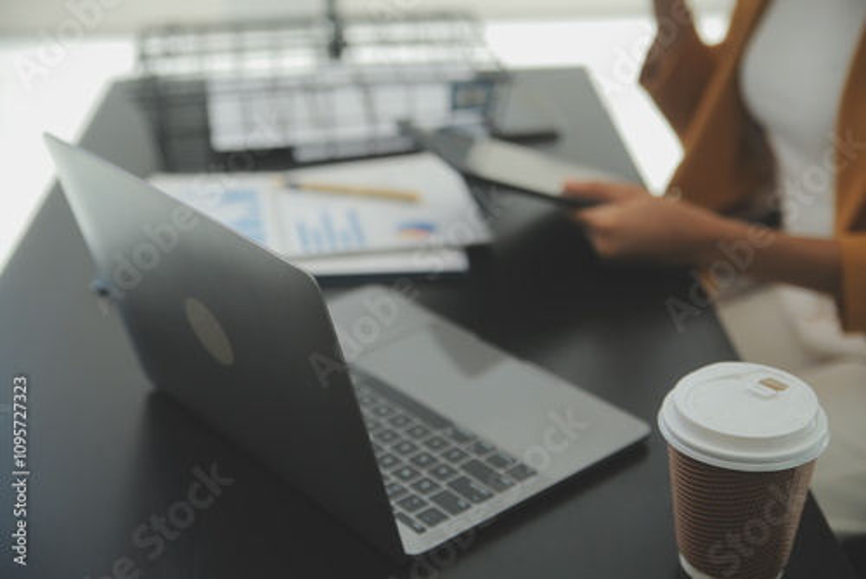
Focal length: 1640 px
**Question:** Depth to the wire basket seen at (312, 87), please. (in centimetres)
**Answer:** About 132.3 centimetres

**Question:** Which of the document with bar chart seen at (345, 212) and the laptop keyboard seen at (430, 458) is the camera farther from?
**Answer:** The document with bar chart

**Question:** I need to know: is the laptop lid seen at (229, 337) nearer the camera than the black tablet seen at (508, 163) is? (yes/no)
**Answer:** Yes

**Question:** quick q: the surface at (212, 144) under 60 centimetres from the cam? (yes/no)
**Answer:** No

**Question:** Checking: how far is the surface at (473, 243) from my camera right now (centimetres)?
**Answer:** About 117.0 centimetres

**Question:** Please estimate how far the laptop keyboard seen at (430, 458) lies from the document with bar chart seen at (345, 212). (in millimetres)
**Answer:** About 322 millimetres

